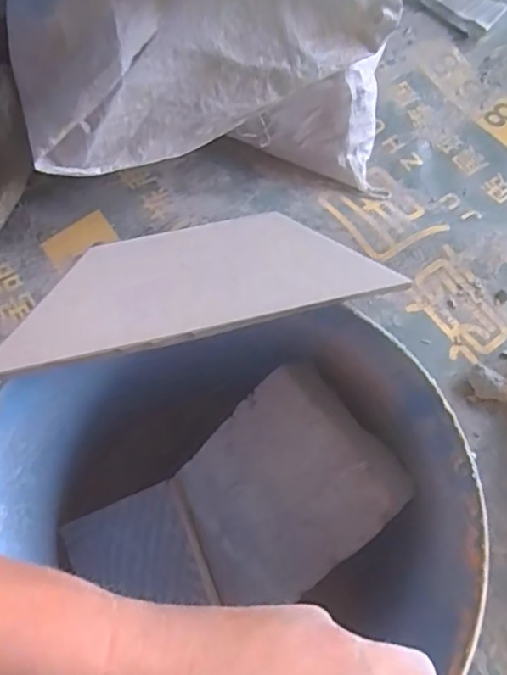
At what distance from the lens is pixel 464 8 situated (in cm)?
73.2

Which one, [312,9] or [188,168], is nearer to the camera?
[312,9]

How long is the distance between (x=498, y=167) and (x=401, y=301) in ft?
0.71

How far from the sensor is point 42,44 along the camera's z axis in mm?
516

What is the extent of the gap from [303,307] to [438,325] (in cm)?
32.4

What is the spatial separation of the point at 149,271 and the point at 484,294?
1.328 feet

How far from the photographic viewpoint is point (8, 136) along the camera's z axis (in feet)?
1.74

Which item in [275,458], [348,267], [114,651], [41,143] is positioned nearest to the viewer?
[114,651]

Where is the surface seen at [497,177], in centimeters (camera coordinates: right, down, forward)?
(27.4, -18.0, 65.1)

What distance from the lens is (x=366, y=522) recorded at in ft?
1.06

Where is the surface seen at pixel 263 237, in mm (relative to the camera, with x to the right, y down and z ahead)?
(5, -53, 311)

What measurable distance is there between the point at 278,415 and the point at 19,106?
39.4 centimetres

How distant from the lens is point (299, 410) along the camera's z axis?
0.34 meters

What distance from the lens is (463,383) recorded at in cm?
55.8

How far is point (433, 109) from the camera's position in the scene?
685 mm

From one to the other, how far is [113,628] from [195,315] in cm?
13.6

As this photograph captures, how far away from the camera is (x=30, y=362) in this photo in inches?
11.01

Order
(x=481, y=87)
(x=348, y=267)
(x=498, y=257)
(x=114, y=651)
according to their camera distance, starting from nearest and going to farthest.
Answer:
(x=114, y=651) → (x=348, y=267) → (x=498, y=257) → (x=481, y=87)

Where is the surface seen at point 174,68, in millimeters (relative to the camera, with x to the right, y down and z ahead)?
(-70, -240, 517)

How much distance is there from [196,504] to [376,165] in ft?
1.40

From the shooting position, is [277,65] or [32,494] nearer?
[32,494]

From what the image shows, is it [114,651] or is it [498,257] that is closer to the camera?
[114,651]

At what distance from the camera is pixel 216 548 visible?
36.6 cm
